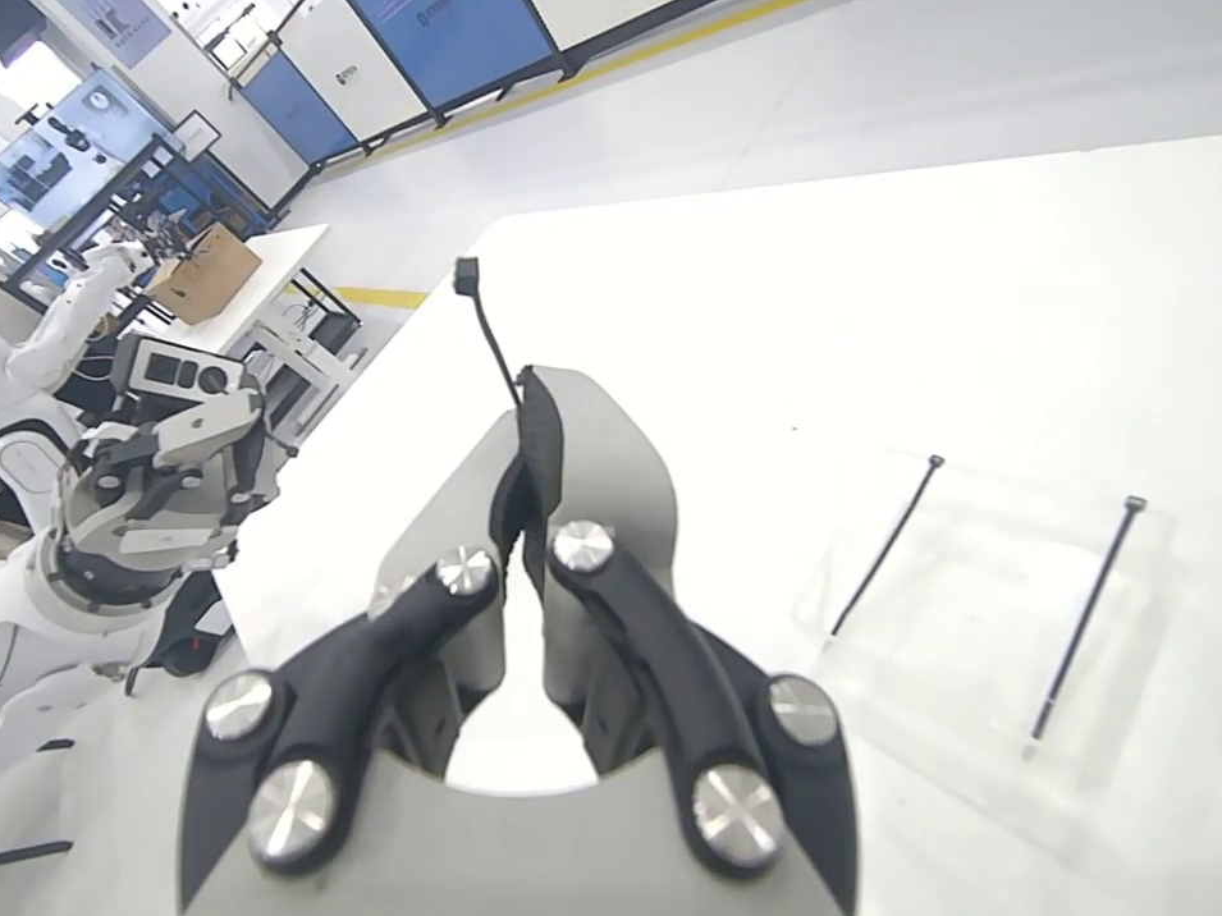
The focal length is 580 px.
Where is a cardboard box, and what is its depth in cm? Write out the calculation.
Pixel: (195, 287)
Endpoints: (169, 311), (237, 239)
Size in pixels = sqrt((237 - 169)^2 + (311 - 239)^2) = 99 px
Actual size: about 29.9 cm
Depth = focal length * actual size / size in pixels = 580 * 29.9 / 99 = 175.2 cm
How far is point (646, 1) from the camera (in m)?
2.494
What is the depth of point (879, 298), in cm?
36.1
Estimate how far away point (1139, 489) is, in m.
0.238
